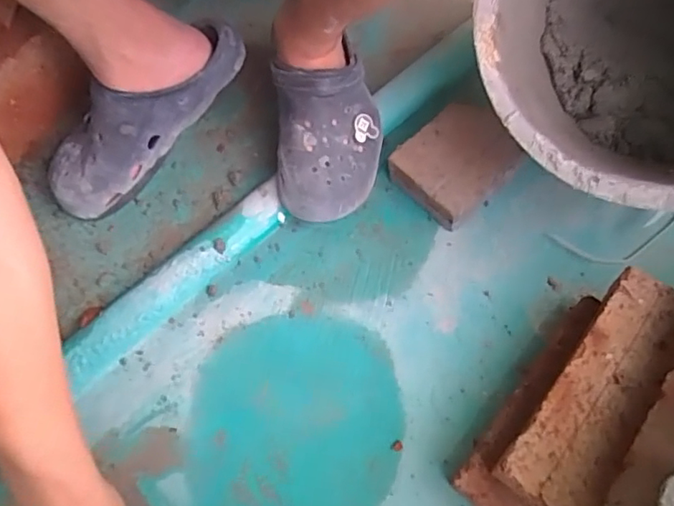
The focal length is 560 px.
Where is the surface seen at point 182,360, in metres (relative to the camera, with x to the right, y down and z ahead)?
(-0.156, 0.109, 0.585)

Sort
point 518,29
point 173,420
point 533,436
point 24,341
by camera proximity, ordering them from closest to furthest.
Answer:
point 24,341 → point 533,436 → point 518,29 → point 173,420

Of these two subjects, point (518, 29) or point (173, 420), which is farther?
point (173, 420)

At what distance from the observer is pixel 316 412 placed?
1.807 ft

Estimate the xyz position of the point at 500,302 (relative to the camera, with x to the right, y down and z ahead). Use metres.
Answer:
(0.170, 0.052, 0.574)

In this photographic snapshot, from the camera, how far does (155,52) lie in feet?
1.912

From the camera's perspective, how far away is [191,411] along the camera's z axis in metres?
0.564

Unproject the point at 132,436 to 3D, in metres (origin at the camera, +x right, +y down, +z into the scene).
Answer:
(-0.194, 0.175, 0.554)

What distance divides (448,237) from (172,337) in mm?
310

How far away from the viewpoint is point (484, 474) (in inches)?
18.29

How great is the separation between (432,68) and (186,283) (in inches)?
14.63

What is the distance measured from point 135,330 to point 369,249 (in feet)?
0.829

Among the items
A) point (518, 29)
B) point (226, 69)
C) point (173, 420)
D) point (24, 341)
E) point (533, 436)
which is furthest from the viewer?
point (226, 69)

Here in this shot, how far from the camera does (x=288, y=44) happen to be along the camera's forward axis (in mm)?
558

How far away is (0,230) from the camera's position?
0.341 metres

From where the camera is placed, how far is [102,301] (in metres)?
0.615

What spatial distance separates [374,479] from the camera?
0.518 m

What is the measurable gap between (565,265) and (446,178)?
0.514 ft

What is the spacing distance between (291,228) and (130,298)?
18.0 centimetres

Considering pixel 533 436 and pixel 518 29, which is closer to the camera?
pixel 533 436

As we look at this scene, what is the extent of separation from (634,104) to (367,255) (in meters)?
0.315

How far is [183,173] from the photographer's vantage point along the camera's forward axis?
671 millimetres

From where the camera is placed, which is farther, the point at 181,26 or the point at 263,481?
the point at 181,26
